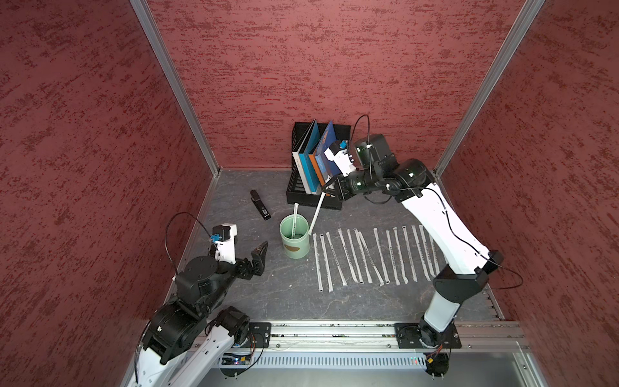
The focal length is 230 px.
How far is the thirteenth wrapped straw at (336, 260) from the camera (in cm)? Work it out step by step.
Real size ≈ 23.0 cm
Edges: (327, 232), (345, 287)
Size in pixels = √((345 − 327)² + (287 − 232)²) = 58 px
Depth = focal length × real size ÷ size in pixels = 230 × 23.0 ÷ 58 = 91.2 cm
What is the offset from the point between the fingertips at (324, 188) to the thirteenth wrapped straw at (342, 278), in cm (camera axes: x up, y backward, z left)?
-33.1, -20.3, -7.6
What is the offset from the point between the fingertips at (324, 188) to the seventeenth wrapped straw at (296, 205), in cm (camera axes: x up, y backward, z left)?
-5.9, -18.4, 9.5
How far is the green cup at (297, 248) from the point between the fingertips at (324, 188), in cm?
30.2
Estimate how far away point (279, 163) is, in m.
1.242
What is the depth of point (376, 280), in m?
0.873
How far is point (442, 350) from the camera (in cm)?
72.9
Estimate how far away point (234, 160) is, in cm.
123.0
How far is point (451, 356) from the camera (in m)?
0.709
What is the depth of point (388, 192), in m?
0.477
